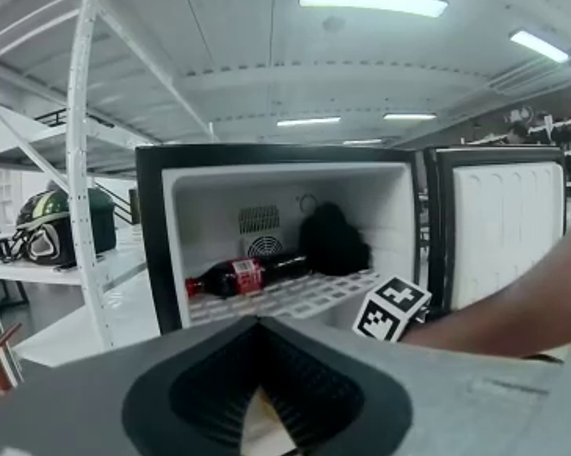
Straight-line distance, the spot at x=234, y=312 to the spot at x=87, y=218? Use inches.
roughly 19 inches

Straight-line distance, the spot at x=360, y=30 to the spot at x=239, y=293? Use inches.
roughly 115 inches

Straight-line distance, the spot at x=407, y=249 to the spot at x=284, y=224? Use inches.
roughly 9 inches

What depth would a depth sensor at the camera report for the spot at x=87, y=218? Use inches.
roughly 19 inches

